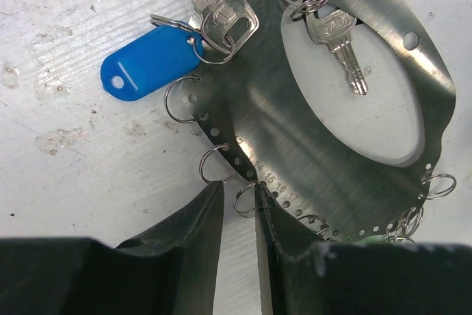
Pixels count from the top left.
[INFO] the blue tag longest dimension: 1.9 inches
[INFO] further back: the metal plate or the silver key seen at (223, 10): the metal plate
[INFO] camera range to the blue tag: 5.0 inches
